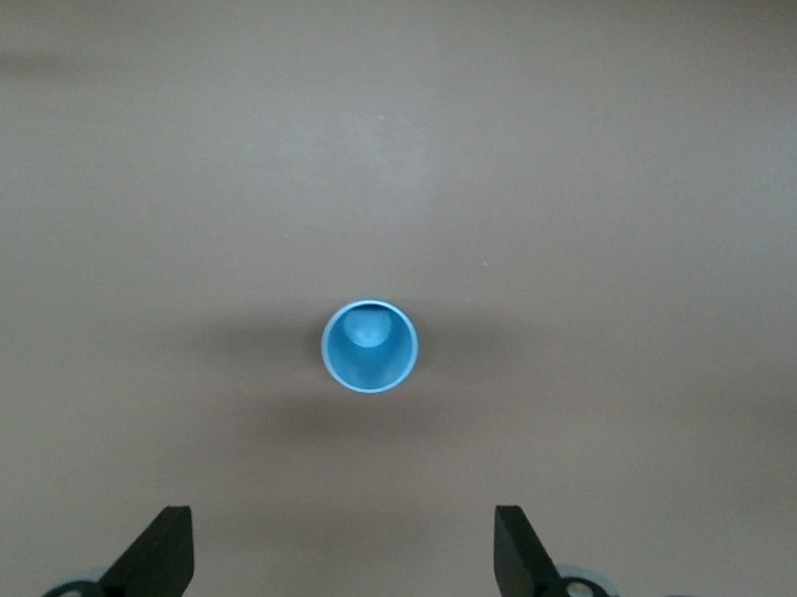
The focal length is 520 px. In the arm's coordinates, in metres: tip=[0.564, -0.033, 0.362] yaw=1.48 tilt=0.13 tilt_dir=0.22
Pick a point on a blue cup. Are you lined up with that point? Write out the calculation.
Blue cup: pixel (368, 344)
Where the gripper would land: (352, 311)
Gap right in the image ≈ 0.015 m
Gap up in the image ≈ -0.035 m
Image right, in the arm's axes = (cos(yaw), sin(yaw)) = (cos(1.48), sin(1.48)) = (0.091, 0.996)
Image up, in the arm's axes = (-sin(yaw), cos(yaw)) = (-0.996, 0.091)
Move = gap right × image right + gap up × image up = 0.015 × (0.091, 0.996) + (-0.035) × (-0.996, 0.091) = (0.036, 0.012) m
Goal = tip + move = (0.564, -0.033) + (0.036, 0.012) = (0.600, -0.021) m
Length of the move = √(0.036² + 0.012²) = 0.038 m
Lined up (within 0.02 m)? 0.038 ≥ 0.02, so no
